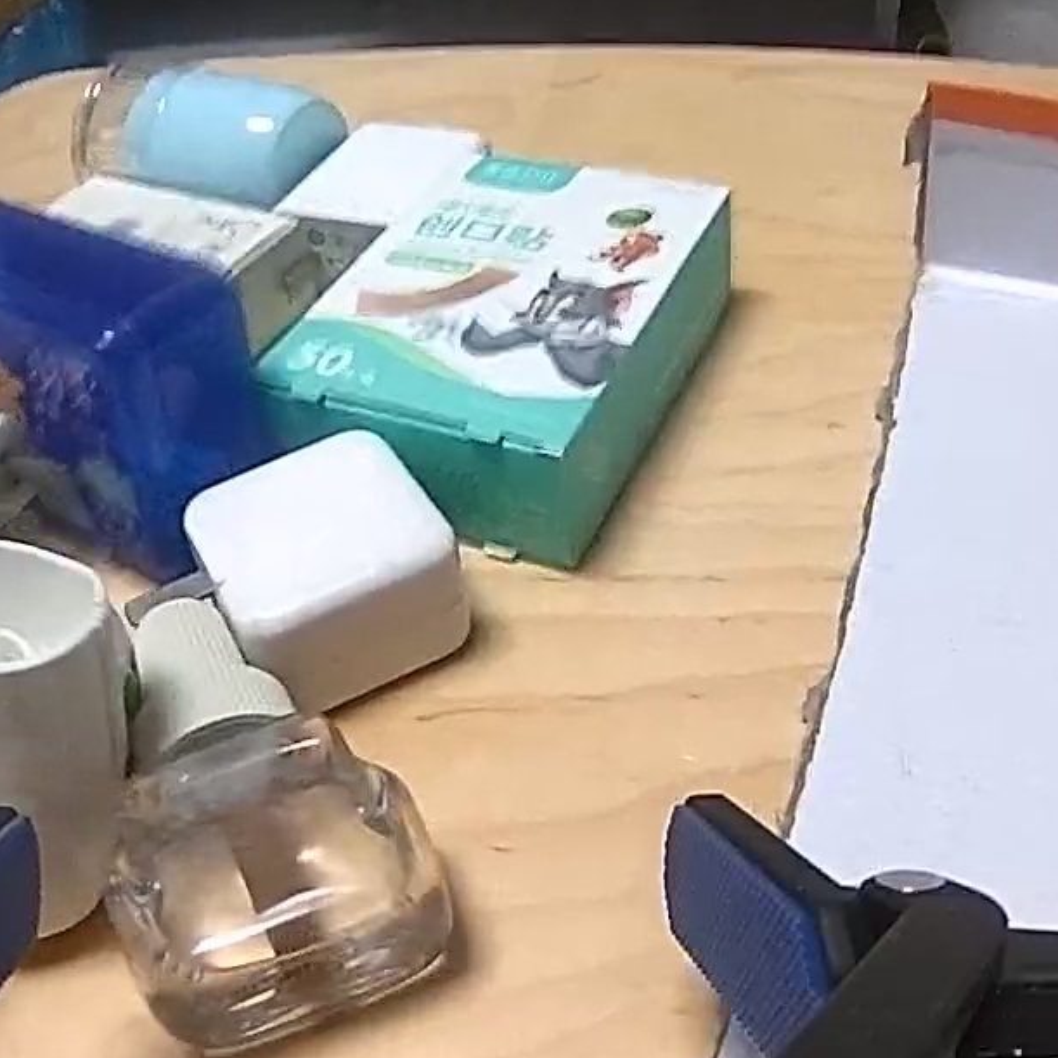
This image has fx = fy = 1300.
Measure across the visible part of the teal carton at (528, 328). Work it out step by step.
Real span ≈ 7.3 cm
Endpoints: (370, 248), (671, 401)
Span in the image = √((671 - 370)² + (401 - 248)²) = 338 px
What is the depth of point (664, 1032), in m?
0.173
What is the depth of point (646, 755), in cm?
20.8
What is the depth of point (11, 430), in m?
0.244
